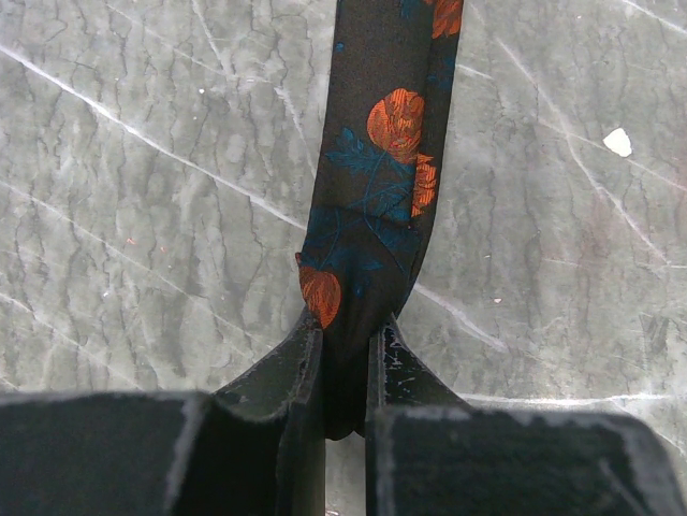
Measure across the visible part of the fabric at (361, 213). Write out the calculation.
Physical span ≈ 4.1 cm
Edges: (311, 205), (432, 225)
Apparent span = √((432 - 311)² + (225 - 205)²) = 123 px
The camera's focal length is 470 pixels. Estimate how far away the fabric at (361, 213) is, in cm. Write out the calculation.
Distance from the camera = focal length × physical span / apparent span = 470 × 4.1 / 123 = 15.7 cm
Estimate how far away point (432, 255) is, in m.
0.158
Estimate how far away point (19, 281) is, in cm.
16.4
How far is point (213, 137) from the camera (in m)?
0.166
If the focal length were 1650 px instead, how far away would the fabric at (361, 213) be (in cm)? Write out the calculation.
Distance from the camera = focal length × physical span / apparent span = 1650 × 4.1 / 123 = 55.0 cm
